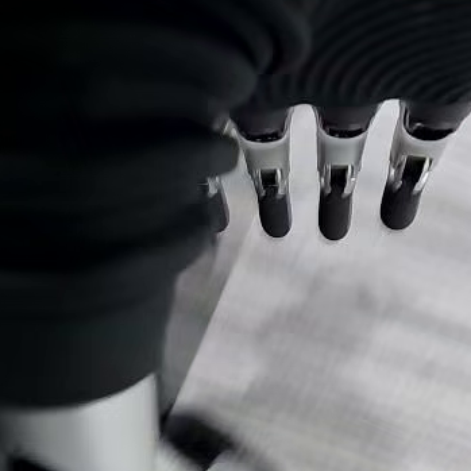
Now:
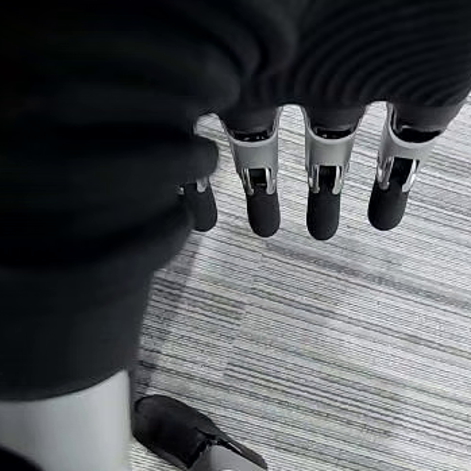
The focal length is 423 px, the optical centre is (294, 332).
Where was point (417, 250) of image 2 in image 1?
[435, 289]
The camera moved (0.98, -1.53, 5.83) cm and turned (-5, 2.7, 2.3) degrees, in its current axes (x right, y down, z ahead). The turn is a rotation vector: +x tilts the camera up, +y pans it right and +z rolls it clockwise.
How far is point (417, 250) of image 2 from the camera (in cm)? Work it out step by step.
Match in image 1: (435, 289)
Lens distortion: small
Corrected for the turn = (435, 289) rotated by (5, -2.7, -2.3) degrees = (412, 247)
Parallax in x = 412 − 417 = -5 px, too small to triangulate
Estimated depth ≈ 57.7 cm
